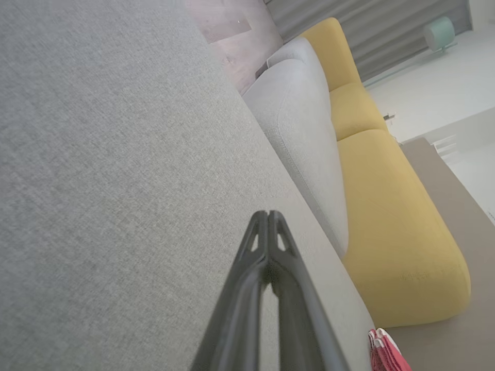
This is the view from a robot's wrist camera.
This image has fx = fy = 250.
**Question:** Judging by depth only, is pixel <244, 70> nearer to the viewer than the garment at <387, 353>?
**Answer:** No

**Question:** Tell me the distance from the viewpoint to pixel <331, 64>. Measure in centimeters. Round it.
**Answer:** Approximately 262 cm.

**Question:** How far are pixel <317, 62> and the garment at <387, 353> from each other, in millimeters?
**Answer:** It's about 2250 mm.

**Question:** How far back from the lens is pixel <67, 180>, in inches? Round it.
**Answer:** Pixel <67, 180> sits about 5 in away.

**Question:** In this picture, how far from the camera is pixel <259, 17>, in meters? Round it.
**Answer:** The depth is 2.61 m.

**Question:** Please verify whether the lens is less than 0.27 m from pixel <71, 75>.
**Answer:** Yes

